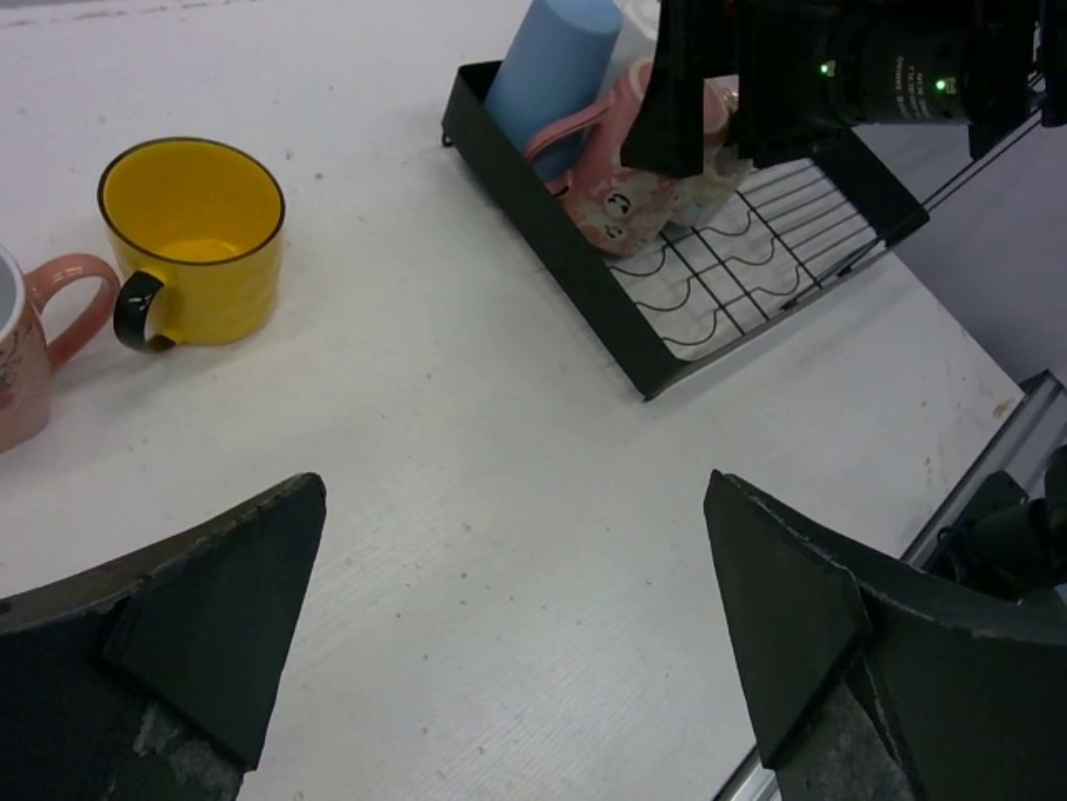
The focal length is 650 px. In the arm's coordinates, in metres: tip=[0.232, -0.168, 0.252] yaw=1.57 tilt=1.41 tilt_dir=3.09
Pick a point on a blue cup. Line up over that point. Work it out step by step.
Blue cup: at (557, 59)
Where the gripper would land: (372, 682)
Gap right in the image: about 0.052 m
Gap up in the image: about 0.369 m
Image right, in the arm's axes = (cos(yaw), sin(yaw)) = (cos(1.57), sin(1.57)) = (0.001, 1.000)
Image up, in the arm's axes = (-sin(yaw), cos(yaw)) = (-1.000, 0.001)
Move = gap right * image right + gap up * image up = 0.052 * (0.001, 1.000) + 0.369 * (-1.000, 0.001) = (-0.369, 0.052) m
Target = tip + move = (0.232, -0.168) + (-0.369, 0.052) = (-0.137, -0.116) m
Distance to move = sqrt((-0.369)^2 + 0.052^2) = 0.373 m
Already lined up (within 0.02 m)? 0.373 >= 0.02, so no
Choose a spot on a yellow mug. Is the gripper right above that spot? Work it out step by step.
Yellow mug: at (190, 207)
Where the gripper would land: (372, 682)
Gap right in the image: about -0.148 m
Gap up in the image: about 0.246 m
Image right, in the arm's axes = (cos(yaw), sin(yaw)) = (cos(1.57), sin(1.57)) = (0.001, 1.000)
Image up, in the arm's axes = (-sin(yaw), cos(yaw)) = (-1.000, 0.001)
Move = gap right * image right + gap up * image up = -0.148 * (0.001, 1.000) + 0.246 * (-1.000, 0.001) = (-0.246, -0.148) m
Target = tip + move = (0.232, -0.168) + (-0.246, -0.148) = (-0.014, -0.316) m
Distance to move = sqrt((-0.246)^2 + (-0.148)^2) = 0.287 m
Lined up (within 0.02 m)? 0.287 >= 0.02, so no
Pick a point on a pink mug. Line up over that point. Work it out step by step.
Pink mug: at (30, 359)
Where the gripper would land: (372, 682)
Gap right in the image: about -0.176 m
Gap up in the image: about 0.111 m
Image right, in the arm's axes = (cos(yaw), sin(yaw)) = (cos(1.57), sin(1.57)) = (0.001, 1.000)
Image up, in the arm's axes = (-sin(yaw), cos(yaw)) = (-1.000, 0.001)
Move = gap right * image right + gap up * image up = -0.176 * (0.001, 1.000) + 0.111 * (-1.000, 0.001) = (-0.111, -0.176) m
Target = tip + move = (0.232, -0.168) + (-0.111, -0.176) = (0.121, -0.344) m
Distance to move = sqrt((-0.111)^2 + (-0.176)^2) = 0.208 m
Already lined up (within 0.02 m)? 0.208 >= 0.02, so no
